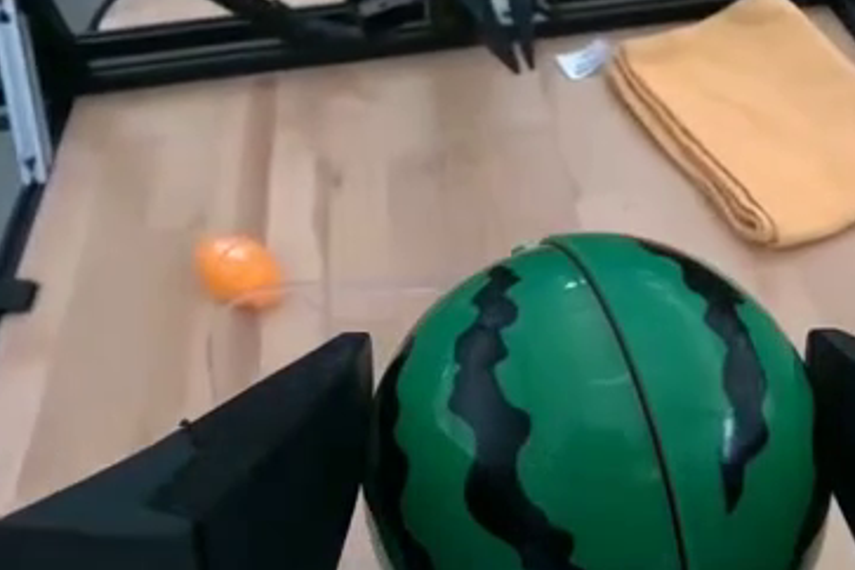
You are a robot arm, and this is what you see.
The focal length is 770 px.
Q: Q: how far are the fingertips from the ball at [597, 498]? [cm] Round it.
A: 3 centimeters
